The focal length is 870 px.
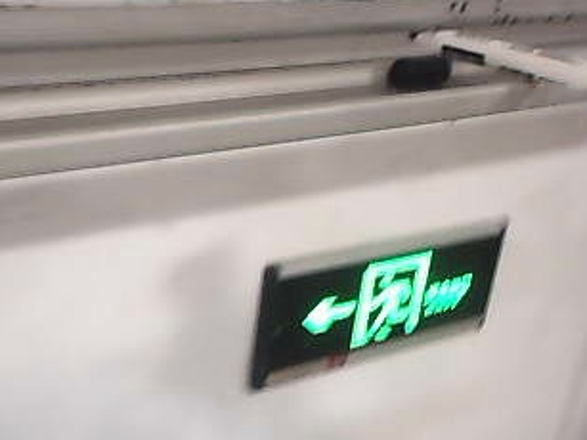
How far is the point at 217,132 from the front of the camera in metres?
0.375

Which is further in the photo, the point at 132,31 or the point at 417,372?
the point at 417,372

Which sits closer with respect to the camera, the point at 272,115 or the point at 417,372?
the point at 272,115

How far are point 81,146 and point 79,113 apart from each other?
0.028m

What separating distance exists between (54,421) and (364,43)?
36.7cm

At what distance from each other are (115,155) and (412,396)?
0.678 m

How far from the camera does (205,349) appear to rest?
70.3cm

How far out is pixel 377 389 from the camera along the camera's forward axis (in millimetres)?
908

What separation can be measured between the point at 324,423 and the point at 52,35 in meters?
0.603

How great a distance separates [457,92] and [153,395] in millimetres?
379

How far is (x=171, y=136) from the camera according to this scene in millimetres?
366

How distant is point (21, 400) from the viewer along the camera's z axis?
1.982ft

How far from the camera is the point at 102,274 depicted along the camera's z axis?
0.596 m

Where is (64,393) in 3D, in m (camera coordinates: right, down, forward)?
(-0.168, 0.127, 0.626)

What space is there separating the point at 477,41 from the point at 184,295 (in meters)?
0.300

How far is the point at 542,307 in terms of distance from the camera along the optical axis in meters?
1.041

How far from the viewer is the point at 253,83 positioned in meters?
0.412

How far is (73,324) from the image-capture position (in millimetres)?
601

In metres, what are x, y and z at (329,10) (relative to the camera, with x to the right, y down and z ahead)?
(0.018, -0.106, 0.444)

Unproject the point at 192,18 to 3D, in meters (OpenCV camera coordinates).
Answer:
(-0.047, -0.093, 0.399)
